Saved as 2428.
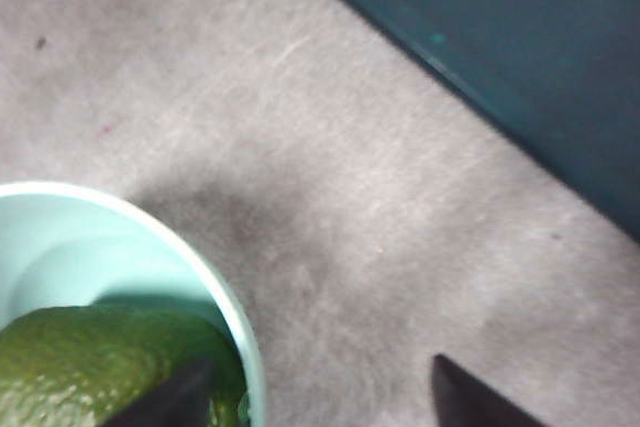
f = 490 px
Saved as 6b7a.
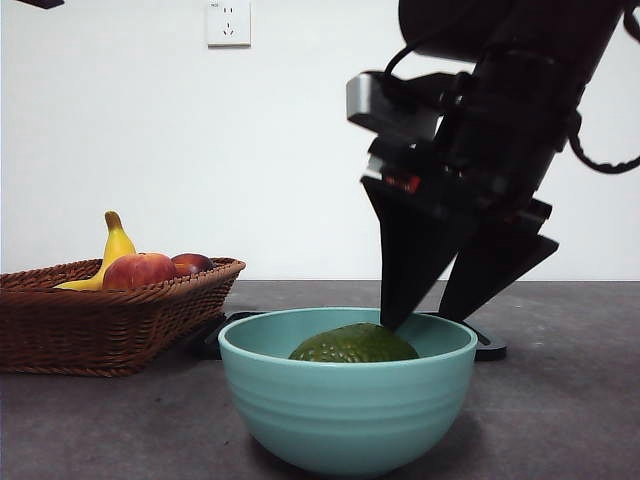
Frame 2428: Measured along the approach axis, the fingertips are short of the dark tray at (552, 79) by 6.4 cm.
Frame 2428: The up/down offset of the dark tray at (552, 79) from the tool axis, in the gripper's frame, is 6.6 cm up.
